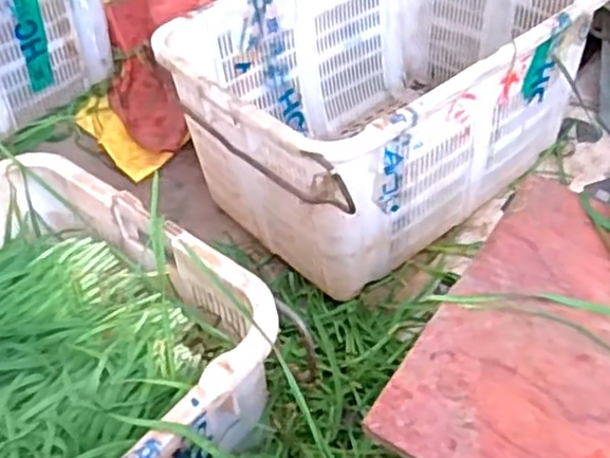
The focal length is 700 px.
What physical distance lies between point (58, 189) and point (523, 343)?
1.987 feet

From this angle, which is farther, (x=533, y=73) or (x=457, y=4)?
(x=457, y=4)

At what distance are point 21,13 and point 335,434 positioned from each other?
103.8cm

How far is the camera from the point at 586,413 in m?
0.614

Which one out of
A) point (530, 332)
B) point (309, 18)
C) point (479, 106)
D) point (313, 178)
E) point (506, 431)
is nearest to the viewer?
point (506, 431)

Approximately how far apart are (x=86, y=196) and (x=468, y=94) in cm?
58.0

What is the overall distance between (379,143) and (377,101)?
74.8 centimetres

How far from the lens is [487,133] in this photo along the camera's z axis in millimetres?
1172

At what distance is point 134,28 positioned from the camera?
1.759 metres

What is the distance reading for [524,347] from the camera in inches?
26.03

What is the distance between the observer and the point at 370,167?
3.239ft

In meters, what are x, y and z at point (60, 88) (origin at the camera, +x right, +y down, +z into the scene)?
(-0.528, -0.304, 1.539)

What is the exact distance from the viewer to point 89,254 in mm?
871

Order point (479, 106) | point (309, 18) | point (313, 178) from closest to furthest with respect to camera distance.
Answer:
point (313, 178), point (479, 106), point (309, 18)

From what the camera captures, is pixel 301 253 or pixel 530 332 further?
pixel 301 253

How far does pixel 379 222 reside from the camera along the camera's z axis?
1086 mm

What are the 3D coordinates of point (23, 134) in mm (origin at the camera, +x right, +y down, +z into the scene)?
(-597, -199, 1509)

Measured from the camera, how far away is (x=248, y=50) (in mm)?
1330

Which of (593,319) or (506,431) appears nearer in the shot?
(506,431)

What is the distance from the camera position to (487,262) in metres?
0.729

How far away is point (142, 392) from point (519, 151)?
89.0 centimetres

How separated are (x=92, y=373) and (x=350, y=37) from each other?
3.389 feet

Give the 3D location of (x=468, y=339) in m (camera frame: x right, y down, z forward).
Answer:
(0.158, 0.106, 0.668)
